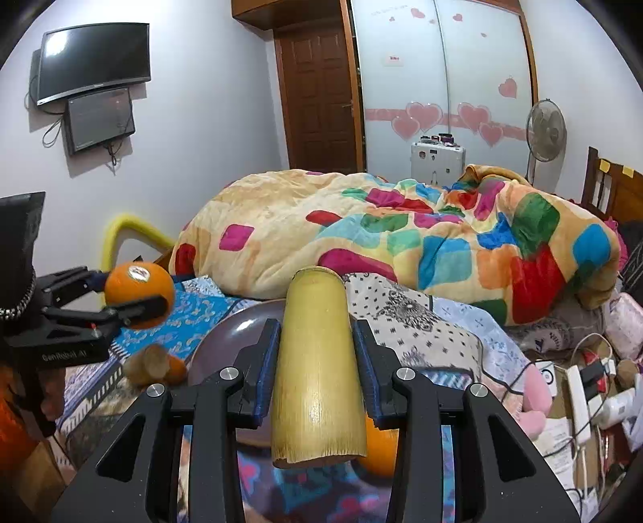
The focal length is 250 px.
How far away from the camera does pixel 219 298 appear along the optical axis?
37.0 centimetres

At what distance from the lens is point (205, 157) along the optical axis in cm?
158.4

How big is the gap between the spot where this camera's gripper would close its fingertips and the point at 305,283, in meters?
0.029

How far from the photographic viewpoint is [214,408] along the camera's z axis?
0.198ft

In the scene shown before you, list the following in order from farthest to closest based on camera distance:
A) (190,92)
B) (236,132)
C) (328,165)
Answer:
(328,165) → (236,132) → (190,92)

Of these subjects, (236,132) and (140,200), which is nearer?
(140,200)

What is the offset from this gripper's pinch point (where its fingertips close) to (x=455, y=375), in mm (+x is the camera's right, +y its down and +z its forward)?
(141, 73, 76)

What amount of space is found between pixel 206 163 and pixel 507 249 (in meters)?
1.849

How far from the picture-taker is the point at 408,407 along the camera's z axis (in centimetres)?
6.3

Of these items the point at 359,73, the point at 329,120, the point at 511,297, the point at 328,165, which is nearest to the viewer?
the point at 511,297

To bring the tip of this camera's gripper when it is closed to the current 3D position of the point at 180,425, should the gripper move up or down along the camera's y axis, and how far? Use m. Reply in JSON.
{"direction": "down", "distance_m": 0.017}

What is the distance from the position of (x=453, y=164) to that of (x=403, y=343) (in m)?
1.496

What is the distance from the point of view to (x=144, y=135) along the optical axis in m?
1.040

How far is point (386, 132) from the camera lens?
5.533 feet

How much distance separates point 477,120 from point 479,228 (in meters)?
1.450

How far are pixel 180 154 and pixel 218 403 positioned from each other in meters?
1.724

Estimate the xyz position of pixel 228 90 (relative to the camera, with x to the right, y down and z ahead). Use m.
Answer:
(-0.725, -1.498, 1.630)

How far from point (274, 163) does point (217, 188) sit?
1016 mm

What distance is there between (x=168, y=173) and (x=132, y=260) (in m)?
0.576

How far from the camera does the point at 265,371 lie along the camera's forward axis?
0.274ft

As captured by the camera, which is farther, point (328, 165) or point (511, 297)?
point (328, 165)

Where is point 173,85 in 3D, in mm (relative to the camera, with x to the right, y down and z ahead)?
(-923, -1188, 1104)

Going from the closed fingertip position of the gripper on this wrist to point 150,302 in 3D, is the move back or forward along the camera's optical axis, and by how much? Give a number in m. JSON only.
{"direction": "forward", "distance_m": 0.021}

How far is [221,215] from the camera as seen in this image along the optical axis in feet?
2.318

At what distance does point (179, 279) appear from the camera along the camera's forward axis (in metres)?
0.698

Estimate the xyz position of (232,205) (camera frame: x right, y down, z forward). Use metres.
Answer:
(-0.249, -0.189, 0.719)

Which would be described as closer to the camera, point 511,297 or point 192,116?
point 511,297
